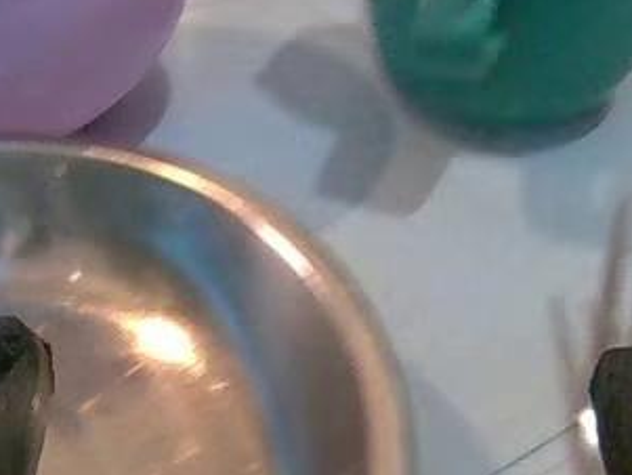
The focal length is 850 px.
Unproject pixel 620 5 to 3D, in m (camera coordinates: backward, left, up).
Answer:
(-0.202, -0.067, 0.051)

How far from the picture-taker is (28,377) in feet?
0.295

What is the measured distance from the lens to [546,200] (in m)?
0.213

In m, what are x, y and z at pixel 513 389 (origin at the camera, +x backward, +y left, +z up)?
(-0.166, -0.038, -0.029)

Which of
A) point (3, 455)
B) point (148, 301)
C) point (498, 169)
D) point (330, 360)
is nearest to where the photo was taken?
point (3, 455)

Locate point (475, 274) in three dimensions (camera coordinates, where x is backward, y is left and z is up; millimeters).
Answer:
(-193, -35, -8)

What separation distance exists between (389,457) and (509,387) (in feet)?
0.194

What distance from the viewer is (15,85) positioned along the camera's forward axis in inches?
6.86

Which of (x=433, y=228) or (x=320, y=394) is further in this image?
(x=433, y=228)

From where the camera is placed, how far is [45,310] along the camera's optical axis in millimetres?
175

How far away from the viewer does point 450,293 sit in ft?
0.618

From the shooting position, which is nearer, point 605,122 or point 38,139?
point 38,139

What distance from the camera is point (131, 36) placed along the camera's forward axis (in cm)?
19.3

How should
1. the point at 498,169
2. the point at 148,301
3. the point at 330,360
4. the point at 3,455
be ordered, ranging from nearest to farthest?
the point at 3,455 → the point at 330,360 → the point at 148,301 → the point at 498,169

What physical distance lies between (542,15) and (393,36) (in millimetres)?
35

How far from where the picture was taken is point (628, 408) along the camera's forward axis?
9.4 cm

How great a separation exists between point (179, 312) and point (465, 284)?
64 millimetres

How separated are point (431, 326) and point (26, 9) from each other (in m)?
0.103

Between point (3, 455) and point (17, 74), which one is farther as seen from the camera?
point (17, 74)

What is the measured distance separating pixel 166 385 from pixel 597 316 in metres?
0.090

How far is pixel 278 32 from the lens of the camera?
0.961ft

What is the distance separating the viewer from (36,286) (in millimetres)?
178

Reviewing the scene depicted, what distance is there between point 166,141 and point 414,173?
0.070m
